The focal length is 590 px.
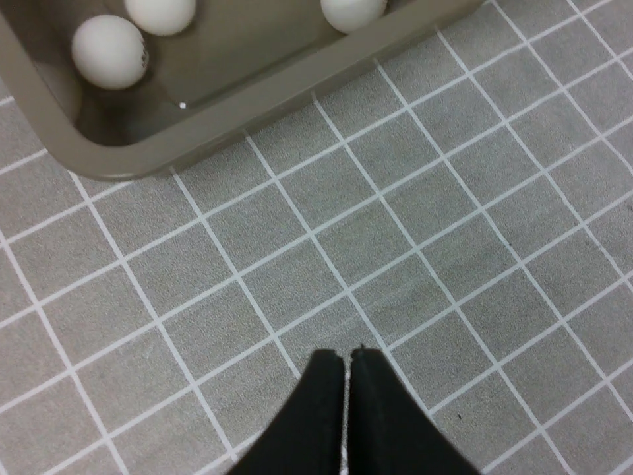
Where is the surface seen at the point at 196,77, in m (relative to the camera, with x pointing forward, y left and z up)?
(0.359, 0.071, 0.095)

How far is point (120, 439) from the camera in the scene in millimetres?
296

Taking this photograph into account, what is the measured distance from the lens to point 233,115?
254 millimetres

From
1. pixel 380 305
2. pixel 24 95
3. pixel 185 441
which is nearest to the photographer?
pixel 24 95

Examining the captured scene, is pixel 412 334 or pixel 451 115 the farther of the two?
pixel 451 115

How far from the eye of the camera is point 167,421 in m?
0.30

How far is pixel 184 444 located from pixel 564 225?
0.806 feet

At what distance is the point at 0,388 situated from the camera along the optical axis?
30.0 centimetres

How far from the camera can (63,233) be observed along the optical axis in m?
0.33

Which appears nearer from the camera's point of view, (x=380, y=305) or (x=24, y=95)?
(x=24, y=95)

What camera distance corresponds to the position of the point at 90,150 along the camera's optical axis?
0.806 feet

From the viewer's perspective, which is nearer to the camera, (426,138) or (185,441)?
(185,441)

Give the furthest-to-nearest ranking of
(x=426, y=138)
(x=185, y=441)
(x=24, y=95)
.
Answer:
(x=426, y=138) > (x=185, y=441) > (x=24, y=95)

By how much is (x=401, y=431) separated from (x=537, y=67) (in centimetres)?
35.4

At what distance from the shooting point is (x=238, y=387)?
308 millimetres

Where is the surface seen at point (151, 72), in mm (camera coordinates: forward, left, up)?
(357, 97, 97)

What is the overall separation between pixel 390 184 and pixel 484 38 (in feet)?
0.40

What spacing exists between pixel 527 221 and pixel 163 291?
21.2 centimetres

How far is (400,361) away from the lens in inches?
12.53

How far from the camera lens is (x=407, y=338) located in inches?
12.69

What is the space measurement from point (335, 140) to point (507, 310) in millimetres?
140

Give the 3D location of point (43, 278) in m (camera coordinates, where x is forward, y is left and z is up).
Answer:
(0.318, 0.143, -0.021)

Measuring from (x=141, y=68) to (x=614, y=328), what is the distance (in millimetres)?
303
